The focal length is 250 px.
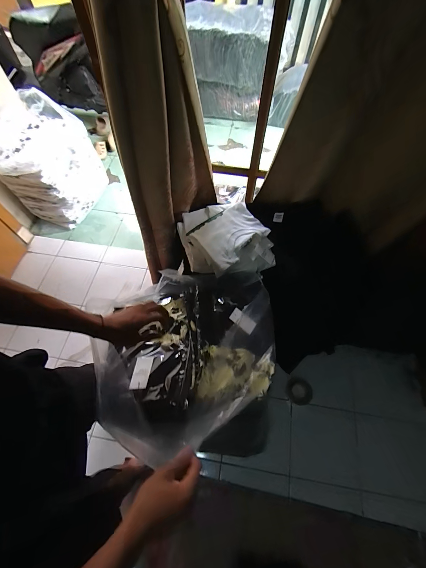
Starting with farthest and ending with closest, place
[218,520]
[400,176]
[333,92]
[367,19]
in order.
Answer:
1. [218,520]
2. [400,176]
3. [333,92]
4. [367,19]

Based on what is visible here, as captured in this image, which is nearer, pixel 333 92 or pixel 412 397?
pixel 333 92

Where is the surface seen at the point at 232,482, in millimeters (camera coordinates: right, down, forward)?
(84, 865, 1105)

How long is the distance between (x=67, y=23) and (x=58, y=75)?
56.8cm

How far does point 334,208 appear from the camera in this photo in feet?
3.042

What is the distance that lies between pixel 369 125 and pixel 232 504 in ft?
5.296

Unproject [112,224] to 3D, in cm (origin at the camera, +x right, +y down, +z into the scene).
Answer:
(-71.9, -42.8, 182.2)

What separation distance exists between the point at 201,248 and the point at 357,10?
0.596m

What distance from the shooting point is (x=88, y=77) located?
6.363 feet

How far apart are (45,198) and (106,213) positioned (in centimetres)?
38.8

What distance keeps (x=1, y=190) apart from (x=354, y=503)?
246.6 cm

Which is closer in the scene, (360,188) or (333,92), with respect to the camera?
(333,92)

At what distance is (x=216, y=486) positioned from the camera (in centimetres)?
110.1

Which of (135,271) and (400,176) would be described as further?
(135,271)

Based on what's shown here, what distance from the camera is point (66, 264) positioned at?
5.416 feet

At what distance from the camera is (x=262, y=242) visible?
0.878m

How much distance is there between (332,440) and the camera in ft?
3.778

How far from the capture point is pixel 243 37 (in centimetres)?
166.6

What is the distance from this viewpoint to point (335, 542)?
1.095 meters

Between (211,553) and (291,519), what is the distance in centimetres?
36.7

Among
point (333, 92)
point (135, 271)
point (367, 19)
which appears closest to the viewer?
point (367, 19)

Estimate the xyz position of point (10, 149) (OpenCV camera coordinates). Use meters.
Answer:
(-1.111, -0.737, 1.389)

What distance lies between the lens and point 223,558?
1.055 m
